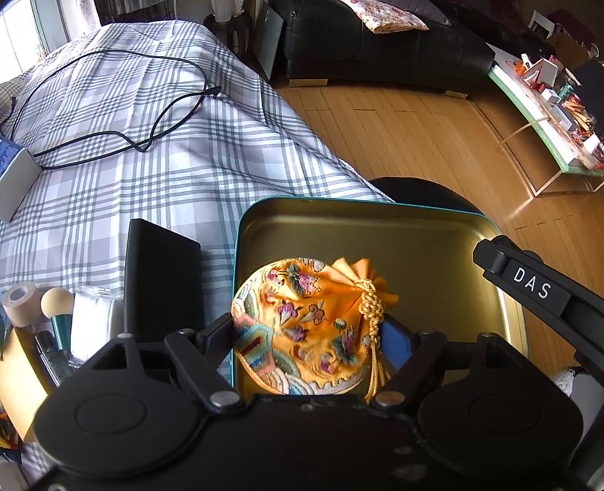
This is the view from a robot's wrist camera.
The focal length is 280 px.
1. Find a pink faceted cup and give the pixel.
Not in this picture.
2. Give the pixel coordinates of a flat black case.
162,280
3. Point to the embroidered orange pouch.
302,325
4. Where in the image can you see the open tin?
415,242
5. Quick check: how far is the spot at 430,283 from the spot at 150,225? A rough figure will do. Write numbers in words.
Twenty-seven centimetres.
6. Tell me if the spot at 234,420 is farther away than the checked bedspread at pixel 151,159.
No.
